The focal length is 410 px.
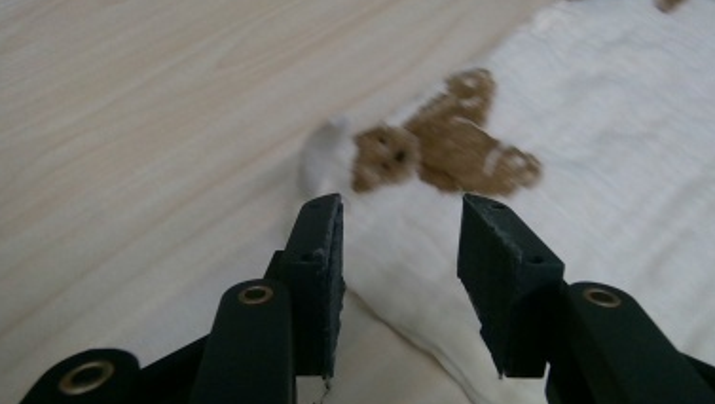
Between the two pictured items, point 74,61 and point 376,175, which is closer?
point 376,175

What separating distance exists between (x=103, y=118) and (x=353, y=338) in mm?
137

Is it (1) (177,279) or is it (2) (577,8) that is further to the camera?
(2) (577,8)

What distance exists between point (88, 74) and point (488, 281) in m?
0.189

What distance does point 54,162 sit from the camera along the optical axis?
0.164m

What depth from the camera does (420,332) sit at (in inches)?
5.40

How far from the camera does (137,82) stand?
18.1 cm

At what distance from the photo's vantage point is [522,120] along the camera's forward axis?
17.5 centimetres

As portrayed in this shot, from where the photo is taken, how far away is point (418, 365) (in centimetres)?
13.3

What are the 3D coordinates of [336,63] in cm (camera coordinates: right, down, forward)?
(-0.9, -6.3, 18.7)

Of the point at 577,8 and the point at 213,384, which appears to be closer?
the point at 213,384

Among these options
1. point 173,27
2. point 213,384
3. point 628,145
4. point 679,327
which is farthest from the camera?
point 173,27

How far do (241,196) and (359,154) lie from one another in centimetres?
4.9

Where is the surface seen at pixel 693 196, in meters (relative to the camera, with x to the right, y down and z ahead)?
(0.134, -0.002, 0.160)

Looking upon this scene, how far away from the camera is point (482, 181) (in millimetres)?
162

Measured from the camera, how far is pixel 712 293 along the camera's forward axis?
144 mm

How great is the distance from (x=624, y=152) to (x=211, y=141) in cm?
17.1

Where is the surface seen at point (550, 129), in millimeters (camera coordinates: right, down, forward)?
(82, -31, 173)

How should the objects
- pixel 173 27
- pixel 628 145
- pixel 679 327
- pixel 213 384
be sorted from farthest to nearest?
pixel 173 27, pixel 628 145, pixel 679 327, pixel 213 384

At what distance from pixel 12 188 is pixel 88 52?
0.229ft

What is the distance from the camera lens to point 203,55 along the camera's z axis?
188mm

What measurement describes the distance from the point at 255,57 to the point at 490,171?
0.379 feet

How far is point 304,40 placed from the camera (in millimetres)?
193
